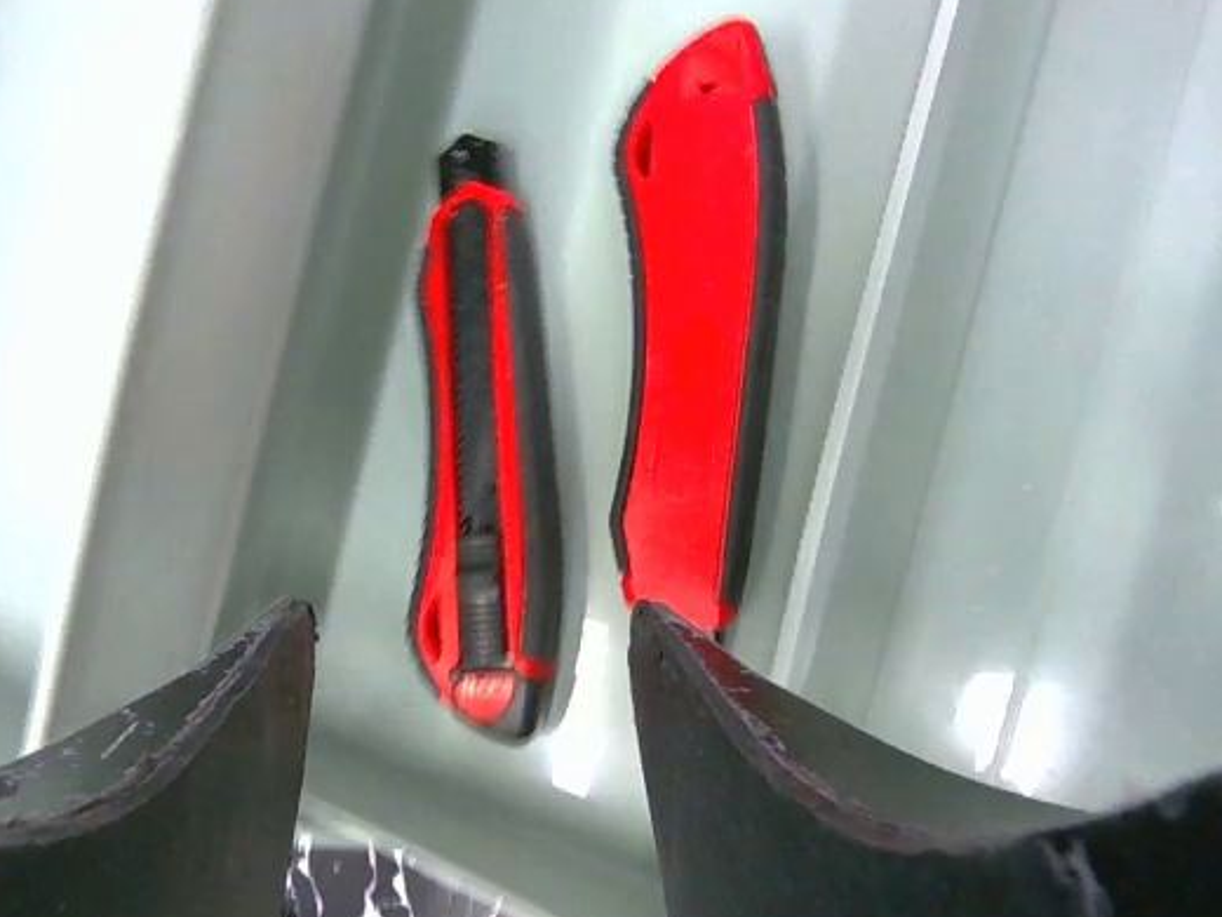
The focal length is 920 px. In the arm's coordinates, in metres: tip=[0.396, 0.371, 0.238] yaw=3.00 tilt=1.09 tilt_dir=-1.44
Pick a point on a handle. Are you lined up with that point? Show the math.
Handle: pixel (699, 142)
Where the gripper would land if lowered vertically: (753, 641)
Offset right in the image ≈ 0.024 m (as if seen from straight overhead; perspective puts the point's pixel left of the landing spot)
Offset up in the image ≈ 0.115 m
Image right, in the arm's axes = (cos(yaw), sin(yaw)) = (cos(3.00), sin(3.00)) = (-0.990, 0.141)
Image up, in the arm's axes = (-sin(yaw), cos(yaw)) = (-0.141, -0.990)
Move = offset right · image right + offset up · image up = 0.024 · (-0.990, 0.141) + 0.115 · (-0.141, -0.990) = (-0.040, -0.110) m
New position = tip + move = (0.396, 0.371) + (-0.040, -0.110) = (0.356, 0.261) m
Distance to move = √((-0.040)² + (-0.110)²) = 0.117 m
Lined up (within 0.02 m)? 0.117 ≥ 0.02, so no
